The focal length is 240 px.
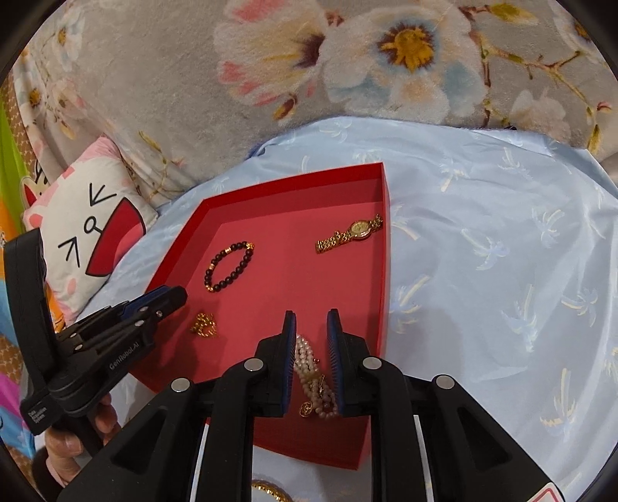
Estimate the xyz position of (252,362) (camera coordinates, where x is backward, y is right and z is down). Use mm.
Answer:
(-77, -20, 36)

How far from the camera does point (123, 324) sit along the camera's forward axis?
114 mm

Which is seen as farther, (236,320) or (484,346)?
(236,320)

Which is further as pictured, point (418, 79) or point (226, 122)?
point (226, 122)

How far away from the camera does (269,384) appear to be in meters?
0.07

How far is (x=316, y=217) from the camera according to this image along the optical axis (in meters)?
0.27

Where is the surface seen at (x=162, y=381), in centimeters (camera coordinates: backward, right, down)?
(-19.1, -15.5, 12.8)

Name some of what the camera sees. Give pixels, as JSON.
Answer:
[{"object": "pink pearl bracelet", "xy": [315, 379]}]

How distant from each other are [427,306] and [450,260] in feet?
0.16

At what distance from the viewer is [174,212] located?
0.40 m

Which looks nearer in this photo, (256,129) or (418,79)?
(418,79)

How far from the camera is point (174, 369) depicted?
199 millimetres

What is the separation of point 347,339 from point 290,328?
26 millimetres

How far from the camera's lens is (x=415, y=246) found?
0.669 feet

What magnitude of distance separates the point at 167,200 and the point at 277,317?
50.0cm

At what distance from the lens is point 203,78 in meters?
0.26

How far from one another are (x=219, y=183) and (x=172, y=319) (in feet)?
0.83

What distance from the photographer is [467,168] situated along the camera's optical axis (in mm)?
206
